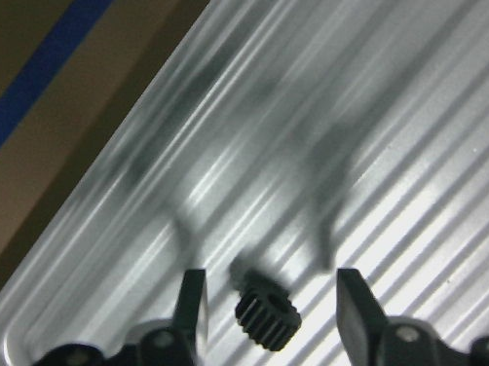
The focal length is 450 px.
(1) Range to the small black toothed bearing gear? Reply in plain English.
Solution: It's 15 centimetres away.
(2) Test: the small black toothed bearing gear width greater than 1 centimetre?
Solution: yes
